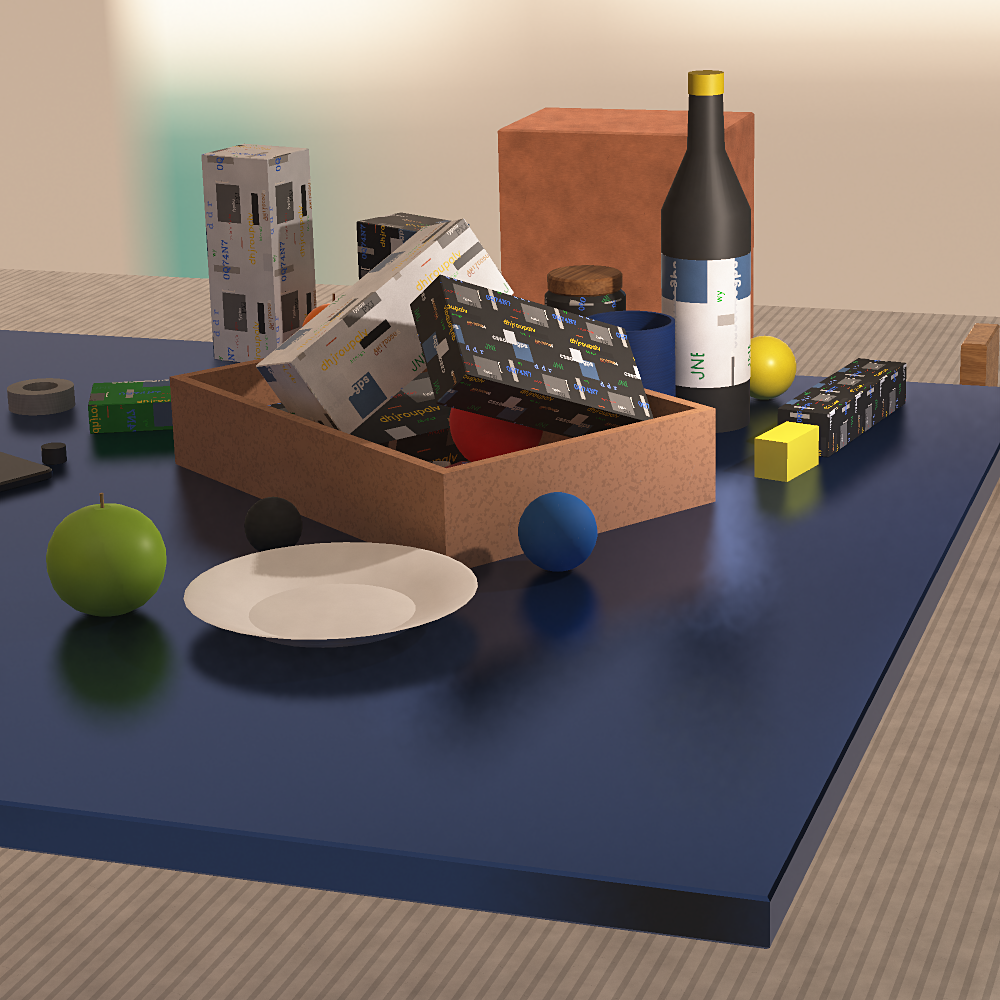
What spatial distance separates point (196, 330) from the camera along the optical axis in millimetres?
6501

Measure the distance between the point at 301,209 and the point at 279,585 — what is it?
71.4cm

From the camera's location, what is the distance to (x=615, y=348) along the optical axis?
6.284 feet

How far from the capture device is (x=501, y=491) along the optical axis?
176.6 centimetres

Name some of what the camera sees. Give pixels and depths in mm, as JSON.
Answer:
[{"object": "ball", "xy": [770, 367], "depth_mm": 2157}]

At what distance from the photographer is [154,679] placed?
156.8cm

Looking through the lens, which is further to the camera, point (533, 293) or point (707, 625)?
point (533, 293)

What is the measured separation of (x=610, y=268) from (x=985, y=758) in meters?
1.739

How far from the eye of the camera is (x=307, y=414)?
6.226ft

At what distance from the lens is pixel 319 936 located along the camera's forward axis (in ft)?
10.414

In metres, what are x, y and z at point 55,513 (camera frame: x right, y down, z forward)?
(-0.348, 0.011, 1.916)

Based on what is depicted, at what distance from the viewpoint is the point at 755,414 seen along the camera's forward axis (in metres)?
2.143

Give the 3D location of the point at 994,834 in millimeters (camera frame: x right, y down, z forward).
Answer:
(690, 467, 3416)

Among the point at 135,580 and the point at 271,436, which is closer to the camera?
the point at 135,580

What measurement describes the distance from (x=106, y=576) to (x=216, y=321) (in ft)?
2.494

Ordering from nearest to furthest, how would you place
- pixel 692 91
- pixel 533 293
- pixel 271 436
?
pixel 271 436 → pixel 692 91 → pixel 533 293

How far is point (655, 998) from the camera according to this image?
2996 millimetres

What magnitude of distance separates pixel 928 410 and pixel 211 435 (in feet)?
2.065
